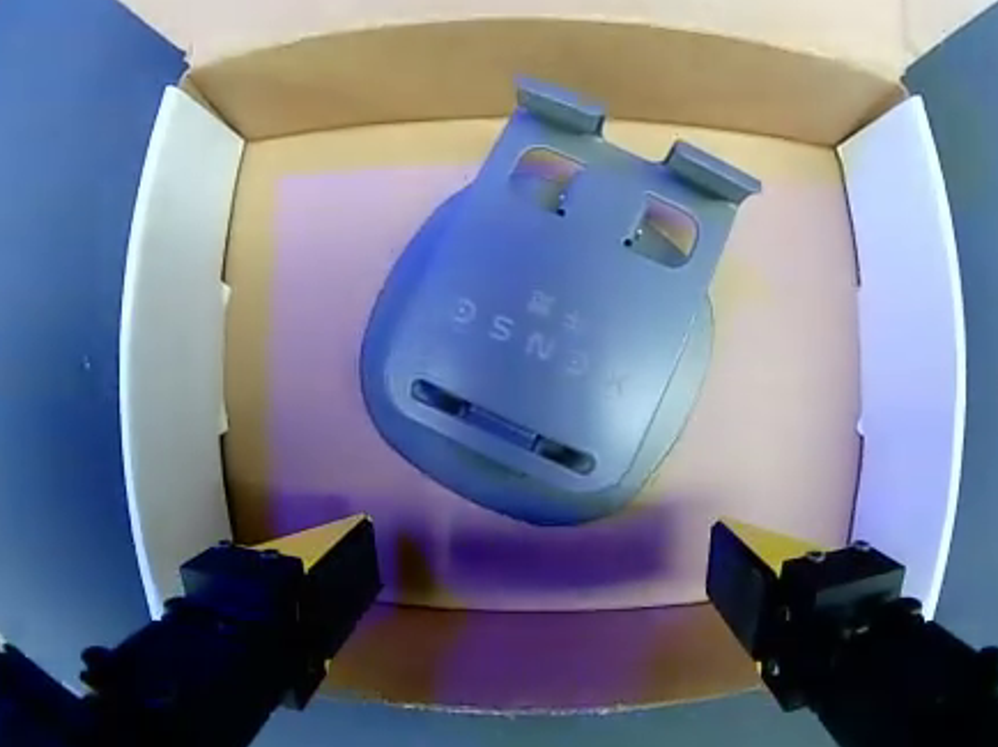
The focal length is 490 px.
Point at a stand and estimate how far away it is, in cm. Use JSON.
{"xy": [536, 350], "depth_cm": 9.8}
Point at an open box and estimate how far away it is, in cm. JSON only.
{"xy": [182, 341], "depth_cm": 10.5}
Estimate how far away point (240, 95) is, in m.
0.099
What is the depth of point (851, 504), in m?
0.117
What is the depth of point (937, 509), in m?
0.083
